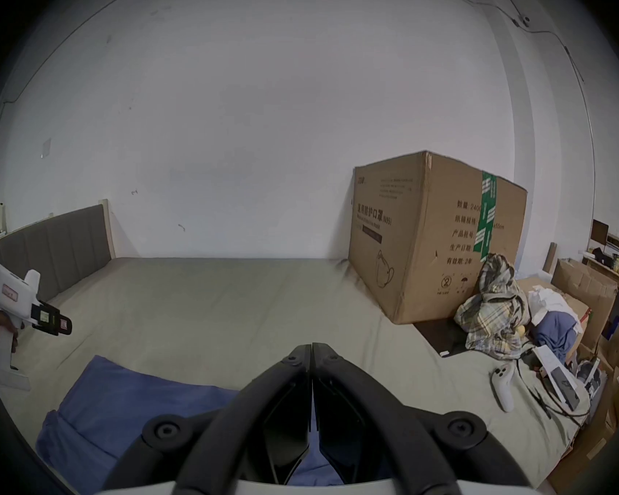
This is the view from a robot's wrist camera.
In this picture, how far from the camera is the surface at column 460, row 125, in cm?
approx. 93.7 centimetres
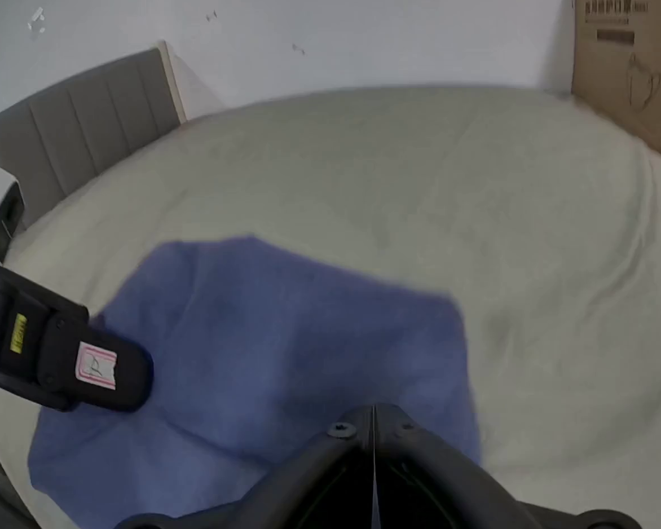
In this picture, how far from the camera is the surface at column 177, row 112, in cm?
approx. 120.2 centimetres
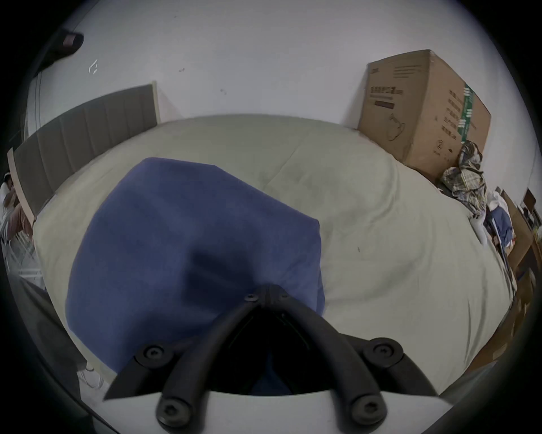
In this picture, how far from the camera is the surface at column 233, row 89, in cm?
approx. 82.1 centimetres
